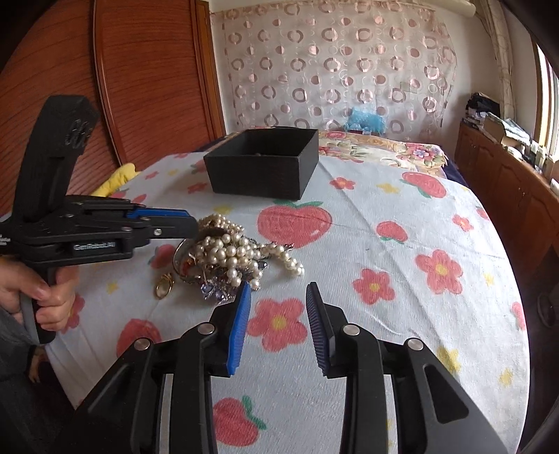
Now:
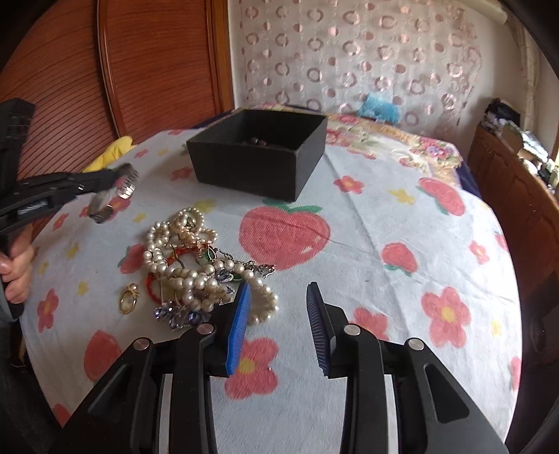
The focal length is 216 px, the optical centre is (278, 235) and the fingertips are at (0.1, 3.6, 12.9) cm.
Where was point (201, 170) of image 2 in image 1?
[216, 181]
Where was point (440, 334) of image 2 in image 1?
[437, 284]
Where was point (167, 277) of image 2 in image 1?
[204, 259]
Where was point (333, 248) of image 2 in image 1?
[336, 229]
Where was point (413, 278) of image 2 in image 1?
[405, 245]
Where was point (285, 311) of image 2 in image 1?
[305, 277]
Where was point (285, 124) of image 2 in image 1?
[284, 138]
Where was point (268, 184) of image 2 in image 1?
[276, 187]
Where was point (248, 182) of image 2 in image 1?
[259, 187]
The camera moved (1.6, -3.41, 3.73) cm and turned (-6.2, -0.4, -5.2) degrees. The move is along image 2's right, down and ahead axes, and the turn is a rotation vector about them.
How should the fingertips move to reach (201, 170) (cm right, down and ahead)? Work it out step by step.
In image 1: (216, 181)
Lens distortion: too large to triangulate
Estimated depth ≈ 22.8 cm
Right of the camera ≈ -8.8 cm
Down from the camera ≈ -7.4 cm
Offset = (right, down, depth) - fingertips = (-8.8, -7.4, 22.8) - (0.1, 3.6, 12.9) = (-8.9, -11.0, 9.9) cm
Would closing now pinch that exact spot? no
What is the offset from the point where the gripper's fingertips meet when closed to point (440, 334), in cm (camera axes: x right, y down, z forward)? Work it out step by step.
In image 1: (437, 284)
Lens distortion: too large to triangulate
Estimated depth ≈ 11.4 cm
Right of the camera ≈ 12.1 cm
Down from the camera ≈ 7.4 cm
Offset = (right, down, depth) - fingertips = (12.1, 7.4, 11.4) - (0.1, 3.6, 12.9) = (12.0, 3.8, -1.5) cm
Would closing now pinch that exact spot? no
